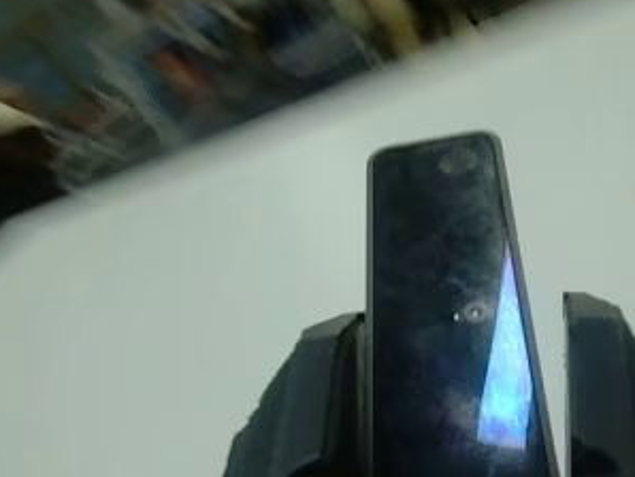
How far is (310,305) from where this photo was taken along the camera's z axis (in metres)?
0.437

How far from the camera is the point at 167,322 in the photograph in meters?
0.544

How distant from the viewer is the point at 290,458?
0.263 ft

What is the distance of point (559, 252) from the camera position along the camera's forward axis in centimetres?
33.7

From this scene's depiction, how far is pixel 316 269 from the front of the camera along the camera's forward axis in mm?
485

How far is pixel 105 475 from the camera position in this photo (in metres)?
0.380

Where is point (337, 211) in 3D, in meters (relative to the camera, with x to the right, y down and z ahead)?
(0.018, -0.023, 0.571)

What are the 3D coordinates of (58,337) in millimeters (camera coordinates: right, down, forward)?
(-239, 97, 651)

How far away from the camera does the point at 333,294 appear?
1.421ft

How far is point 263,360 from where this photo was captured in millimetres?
404

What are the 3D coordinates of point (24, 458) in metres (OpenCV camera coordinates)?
(-0.194, 0.149, 0.455)

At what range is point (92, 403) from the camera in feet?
1.573
